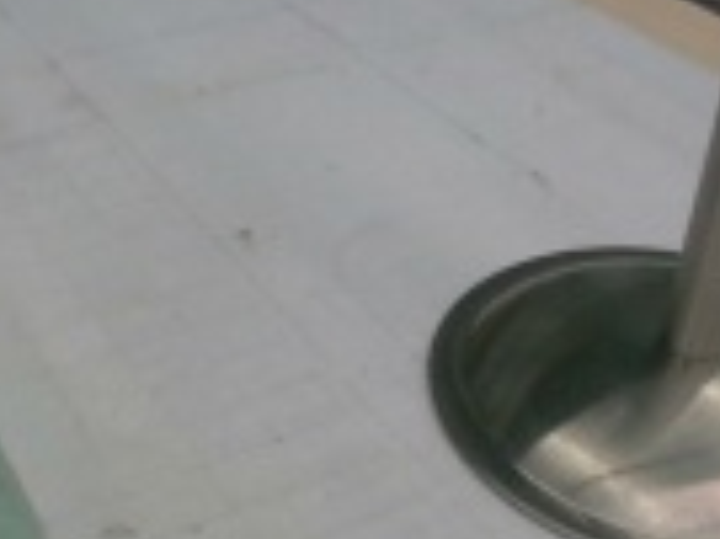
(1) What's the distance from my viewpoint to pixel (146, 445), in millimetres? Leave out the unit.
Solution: 321
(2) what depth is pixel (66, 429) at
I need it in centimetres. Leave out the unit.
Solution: 32.5
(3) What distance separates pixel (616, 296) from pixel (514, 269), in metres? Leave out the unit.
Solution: 0.036
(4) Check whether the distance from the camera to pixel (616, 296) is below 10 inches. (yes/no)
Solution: no
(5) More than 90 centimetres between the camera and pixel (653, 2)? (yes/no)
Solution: no
